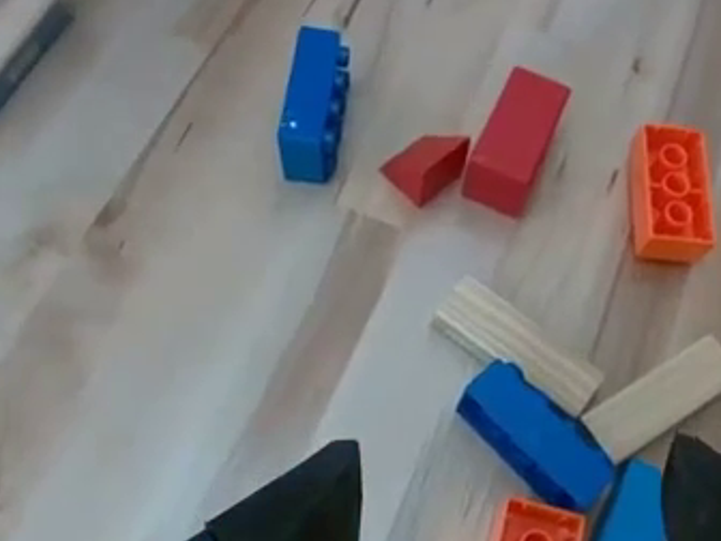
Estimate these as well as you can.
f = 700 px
- What forward advance puts the fingertips level with the orange six-stud brick @ (672, 192)? No need to be exact.
- Close to 25cm.
- by how far is the blue brick @ (314, 99) above or below the gripper axis in the wrist cam image
No need to be exact.
- Nudge it 6cm up.
- Operator question: how far should I jog the arm left/right and up/down to center on the orange six-stud brick @ (672, 192)? No need to be exact.
- Correction is 10cm to the right and 1cm up.
- so is the red block left of the tool tip or what
- no
- Given the wrist camera frame, should the end effector be moved up or down to point directly at the red block?
- Needs to go up.
- How far in front of the end effector tip, along its axis, is the blue brick @ (314, 99)? No need to be exact.
- I'd say 23cm.
